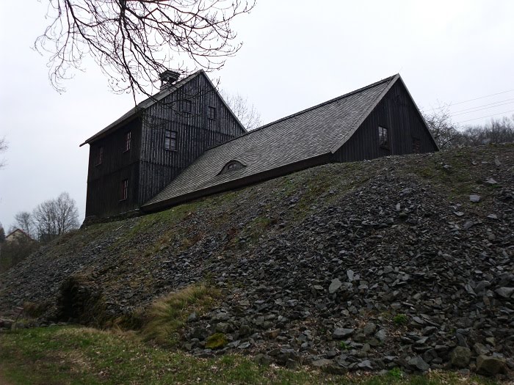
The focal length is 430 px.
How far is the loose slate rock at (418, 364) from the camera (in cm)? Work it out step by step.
Endpoints: (412, 357), (426, 371)
Real size ≈ 28.9 cm
Size in the image = √((426 - 412)² + (371 - 357)²) = 20 px
Distance from the camera = focal length · real size / size in the image = 430 · 28.9 / 20 = 621.4 cm
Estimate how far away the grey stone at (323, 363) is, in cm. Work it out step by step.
Endpoints: (312, 364), (332, 361)
Real size ≈ 31.4 cm
Size in the image = √((332 - 312)² + (364 - 361)²) = 20 px
Distance from the camera = focal length · real size / size in the image = 430 · 31.4 / 20 = 675.1 cm
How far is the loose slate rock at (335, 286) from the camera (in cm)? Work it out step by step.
Endpoints: (340, 280), (328, 292)
Real size ≈ 33.8 cm
Size in the image = √((340 - 328)² + (292 - 280)²) = 17 px
Distance from the camera = focal length · real size / size in the image = 430 · 33.8 / 17 = 854.9 cm
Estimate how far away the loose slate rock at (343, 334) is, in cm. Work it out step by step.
Endpoints: (332, 333), (353, 333)
Real size ≈ 35.4 cm
Size in the image = 353 - 332 = 21 px
Distance from the camera = focal length · real size / size in the image = 430 · 35.4 / 21 = 724.9 cm
